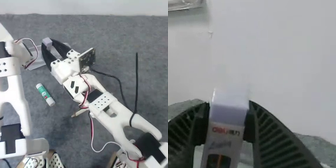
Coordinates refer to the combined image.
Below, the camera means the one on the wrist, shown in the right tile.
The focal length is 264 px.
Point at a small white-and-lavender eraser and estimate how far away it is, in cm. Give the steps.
Position in the image: (223, 149)
Endpoints: (205, 141), (241, 147)
Span in pixels = √((241 − 205)² + (147 − 141)²) = 36 px
True span ≈ 1.7 cm
Distance from the camera = focal length × true span ÷ span in pixels = 264 × 1.7 ÷ 36 = 12.5 cm
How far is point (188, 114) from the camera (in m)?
0.113
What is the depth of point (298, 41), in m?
0.399
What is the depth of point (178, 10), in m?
0.579
